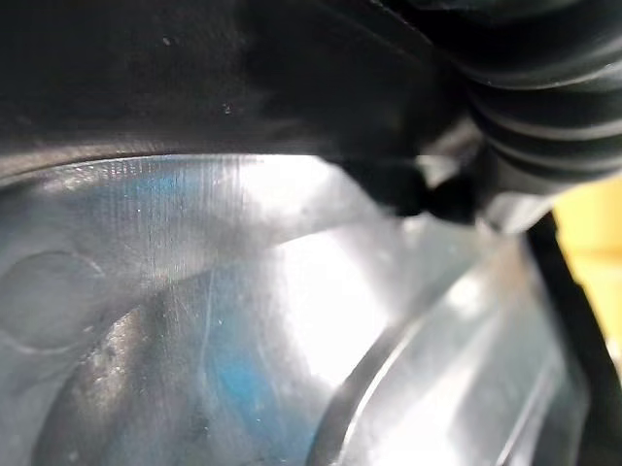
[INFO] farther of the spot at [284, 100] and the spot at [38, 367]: the spot at [284, 100]
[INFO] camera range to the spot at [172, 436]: 70 mm
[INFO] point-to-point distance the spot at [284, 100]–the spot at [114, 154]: 44 mm
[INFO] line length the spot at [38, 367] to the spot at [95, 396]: 13 mm
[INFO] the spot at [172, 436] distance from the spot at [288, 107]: 89 mm
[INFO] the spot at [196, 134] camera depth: 74 mm
